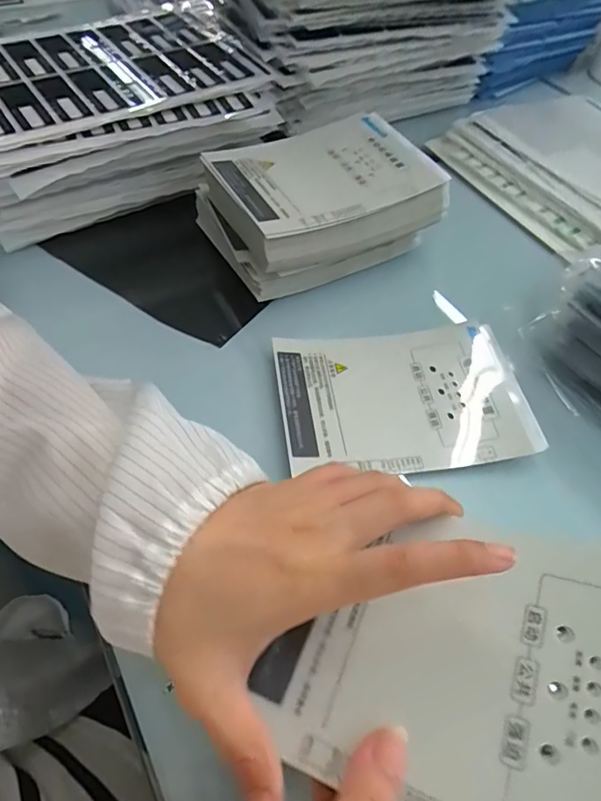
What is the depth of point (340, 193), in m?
0.436
